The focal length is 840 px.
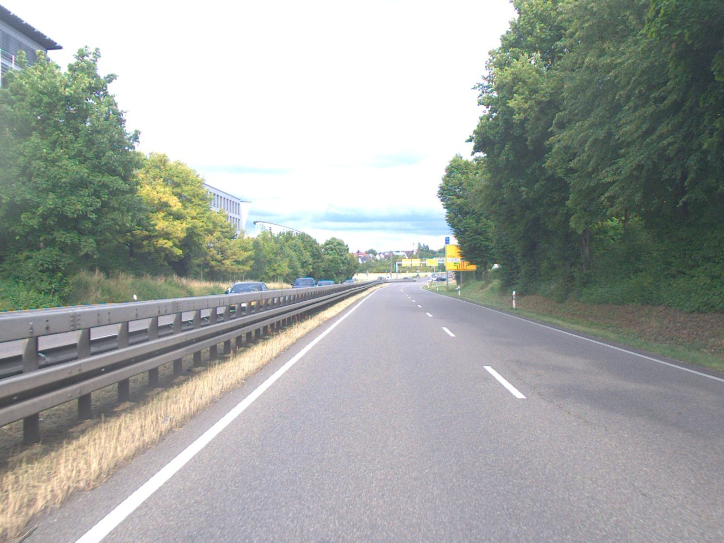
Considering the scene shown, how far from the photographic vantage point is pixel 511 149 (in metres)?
42.9

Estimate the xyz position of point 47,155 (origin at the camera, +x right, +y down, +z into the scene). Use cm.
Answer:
(-1439, -507, 3935)

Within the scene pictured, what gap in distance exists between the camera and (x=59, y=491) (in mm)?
6012

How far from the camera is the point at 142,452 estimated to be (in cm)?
741

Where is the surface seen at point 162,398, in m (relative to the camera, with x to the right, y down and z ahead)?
(-2.44, 1.49, 10.45)

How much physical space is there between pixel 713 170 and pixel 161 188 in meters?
60.9

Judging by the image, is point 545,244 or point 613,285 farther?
point 545,244

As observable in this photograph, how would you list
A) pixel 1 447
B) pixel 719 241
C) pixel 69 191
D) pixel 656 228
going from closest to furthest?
pixel 1 447 → pixel 719 241 → pixel 656 228 → pixel 69 191

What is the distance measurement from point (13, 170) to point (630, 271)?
28.4 metres

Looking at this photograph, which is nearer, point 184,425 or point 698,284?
point 184,425

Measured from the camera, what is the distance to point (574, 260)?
160 ft

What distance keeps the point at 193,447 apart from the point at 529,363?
9.12m

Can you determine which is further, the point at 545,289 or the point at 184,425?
the point at 545,289

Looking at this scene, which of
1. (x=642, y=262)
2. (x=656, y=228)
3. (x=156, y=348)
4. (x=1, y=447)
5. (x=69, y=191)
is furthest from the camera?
(x=69, y=191)

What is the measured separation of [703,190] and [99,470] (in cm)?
2602

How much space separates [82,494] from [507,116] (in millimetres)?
41593

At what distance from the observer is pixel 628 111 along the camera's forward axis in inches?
1177

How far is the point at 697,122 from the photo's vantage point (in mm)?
24935

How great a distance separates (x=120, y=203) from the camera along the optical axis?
41.5 meters

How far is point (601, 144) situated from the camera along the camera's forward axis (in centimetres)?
3194

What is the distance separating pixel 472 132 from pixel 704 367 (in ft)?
98.4

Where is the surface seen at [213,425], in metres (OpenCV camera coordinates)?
(-1.54, 1.53, 8.85)

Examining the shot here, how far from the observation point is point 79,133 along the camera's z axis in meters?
42.2
